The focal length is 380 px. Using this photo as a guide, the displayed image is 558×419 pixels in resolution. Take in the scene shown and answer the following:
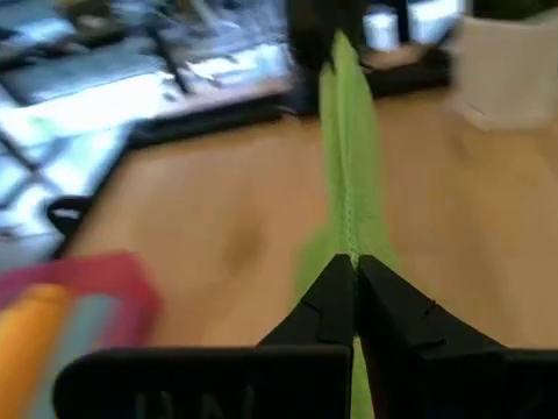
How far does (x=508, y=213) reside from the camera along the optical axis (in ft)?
1.189

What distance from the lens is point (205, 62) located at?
115.72 inches

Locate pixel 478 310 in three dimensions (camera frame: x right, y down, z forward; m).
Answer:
(0.171, 0.087, 0.305)

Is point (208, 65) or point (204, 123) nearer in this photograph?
point (204, 123)

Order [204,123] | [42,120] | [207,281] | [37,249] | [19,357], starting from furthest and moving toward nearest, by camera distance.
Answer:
1. [42,120]
2. [37,249]
3. [204,123]
4. [207,281]
5. [19,357]

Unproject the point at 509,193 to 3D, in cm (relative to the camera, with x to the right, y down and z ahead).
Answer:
(24.8, -1.7, 38.0)

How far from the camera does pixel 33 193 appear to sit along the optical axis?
8.358 feet

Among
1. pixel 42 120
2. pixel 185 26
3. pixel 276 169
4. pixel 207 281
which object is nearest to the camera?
pixel 207 281

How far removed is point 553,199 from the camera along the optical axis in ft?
1.172

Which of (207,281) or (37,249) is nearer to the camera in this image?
(207,281)

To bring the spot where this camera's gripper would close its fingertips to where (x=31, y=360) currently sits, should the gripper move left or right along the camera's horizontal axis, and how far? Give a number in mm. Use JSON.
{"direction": "left", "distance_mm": 240}

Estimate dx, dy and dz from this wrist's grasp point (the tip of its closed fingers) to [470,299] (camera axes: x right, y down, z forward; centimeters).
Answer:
(14.7, 5.9, 20.6)

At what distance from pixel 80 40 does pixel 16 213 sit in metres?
1.254

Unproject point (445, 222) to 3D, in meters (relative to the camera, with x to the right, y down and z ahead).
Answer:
(0.176, 0.014, 0.380)

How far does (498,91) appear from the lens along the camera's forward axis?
41.5cm

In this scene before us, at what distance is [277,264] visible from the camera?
0.413 metres

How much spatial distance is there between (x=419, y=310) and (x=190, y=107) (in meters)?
0.729

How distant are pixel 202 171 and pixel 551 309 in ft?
1.562

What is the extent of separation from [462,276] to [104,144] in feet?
9.350

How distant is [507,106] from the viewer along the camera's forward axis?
42.3 centimetres

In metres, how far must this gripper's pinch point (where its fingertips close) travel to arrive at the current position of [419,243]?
0.293

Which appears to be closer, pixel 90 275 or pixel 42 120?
pixel 90 275

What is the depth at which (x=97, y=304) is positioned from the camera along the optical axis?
41.2 centimetres

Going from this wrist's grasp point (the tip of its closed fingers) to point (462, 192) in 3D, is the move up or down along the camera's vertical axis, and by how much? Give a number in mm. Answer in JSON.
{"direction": "up", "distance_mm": 39}

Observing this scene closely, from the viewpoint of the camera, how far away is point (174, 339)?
388 millimetres

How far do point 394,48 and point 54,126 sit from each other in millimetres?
3239

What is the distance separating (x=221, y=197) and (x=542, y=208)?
1.269ft
